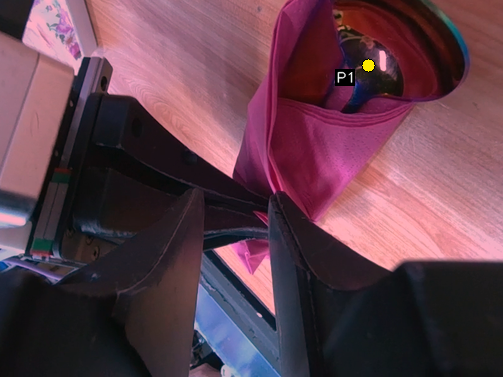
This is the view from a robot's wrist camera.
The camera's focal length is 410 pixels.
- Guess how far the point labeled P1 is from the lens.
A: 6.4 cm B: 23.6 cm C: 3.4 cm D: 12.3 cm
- D
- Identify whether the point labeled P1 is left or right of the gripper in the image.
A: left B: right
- B
